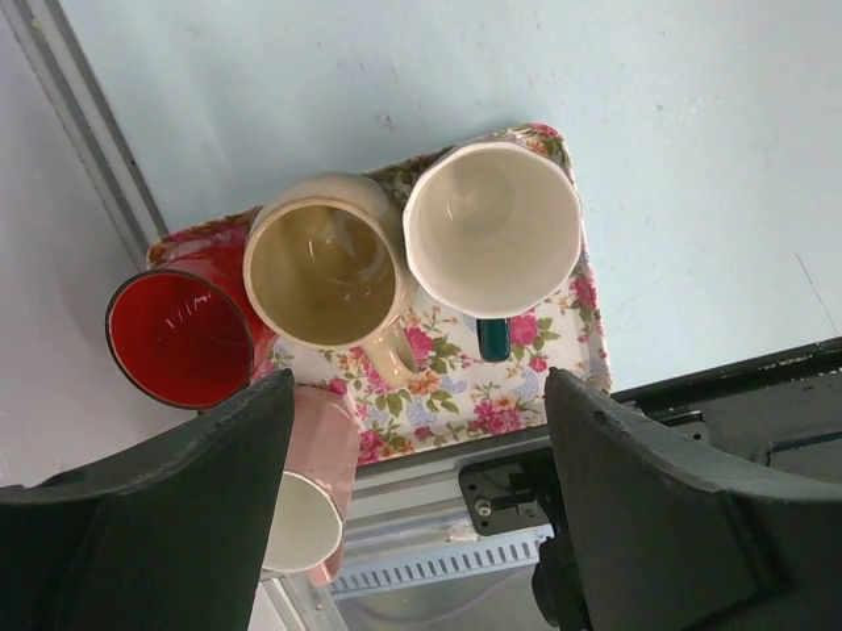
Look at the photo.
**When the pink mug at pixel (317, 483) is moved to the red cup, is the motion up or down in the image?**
up

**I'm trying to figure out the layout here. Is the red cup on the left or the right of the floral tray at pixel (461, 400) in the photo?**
left

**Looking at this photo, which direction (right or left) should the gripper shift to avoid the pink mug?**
right

